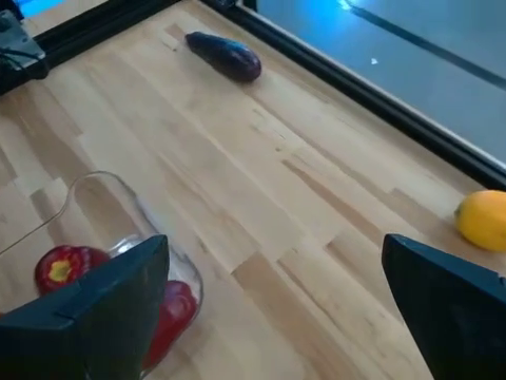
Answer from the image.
(1) If the loose lemon were shoved sideways into the eggplant, which side of the loose lemon would take the hit, left or right, as the camera sees it?
Solution: left
(2) Going sideways from the left border of the picture to the loose lemon, would the path cross the eggplant's horizontal position?
Solution: yes
(3) Compared with the eggplant, does the loose lemon have more room between it and the photo's bottom edge?
Solution: no
